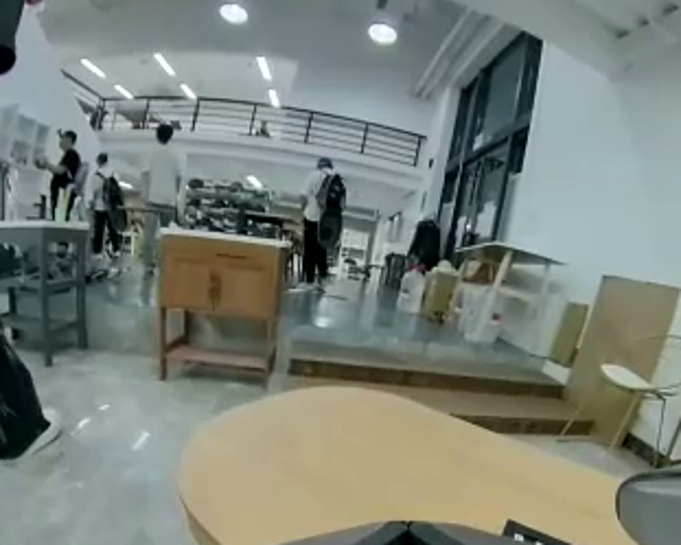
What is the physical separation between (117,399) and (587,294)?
2.943m

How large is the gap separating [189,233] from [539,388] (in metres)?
2.225

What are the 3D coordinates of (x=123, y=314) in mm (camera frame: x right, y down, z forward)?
(-1374, 196, 1989)

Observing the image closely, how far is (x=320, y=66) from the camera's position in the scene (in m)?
5.657

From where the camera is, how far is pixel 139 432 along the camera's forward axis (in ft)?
3.747

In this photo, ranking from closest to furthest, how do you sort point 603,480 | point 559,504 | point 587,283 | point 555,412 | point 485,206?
point 559,504, point 603,480, point 555,412, point 587,283, point 485,206

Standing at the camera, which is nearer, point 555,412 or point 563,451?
point 563,451

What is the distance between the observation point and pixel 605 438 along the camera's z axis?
54.28 inches

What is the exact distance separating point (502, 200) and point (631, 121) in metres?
2.297

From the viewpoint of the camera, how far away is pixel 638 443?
123.0 cm

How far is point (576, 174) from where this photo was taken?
7.851 feet

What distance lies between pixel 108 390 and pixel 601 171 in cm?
344.4

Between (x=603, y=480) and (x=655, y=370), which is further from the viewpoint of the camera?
(x=655, y=370)

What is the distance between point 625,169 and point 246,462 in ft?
9.053

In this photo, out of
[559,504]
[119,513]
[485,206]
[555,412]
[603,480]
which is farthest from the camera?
[485,206]

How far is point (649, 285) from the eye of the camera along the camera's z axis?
58.07 inches

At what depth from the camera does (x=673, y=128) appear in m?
1.478

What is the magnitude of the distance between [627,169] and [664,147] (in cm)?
32.4

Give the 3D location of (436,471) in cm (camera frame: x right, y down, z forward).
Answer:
(13.4, 28.5, 40.4)

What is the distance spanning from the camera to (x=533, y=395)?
1.790 m

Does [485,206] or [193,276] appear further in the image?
[485,206]

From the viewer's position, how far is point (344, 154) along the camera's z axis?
225.90 inches

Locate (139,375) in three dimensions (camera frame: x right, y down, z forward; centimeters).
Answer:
(-112.4, 50.1, 168.1)
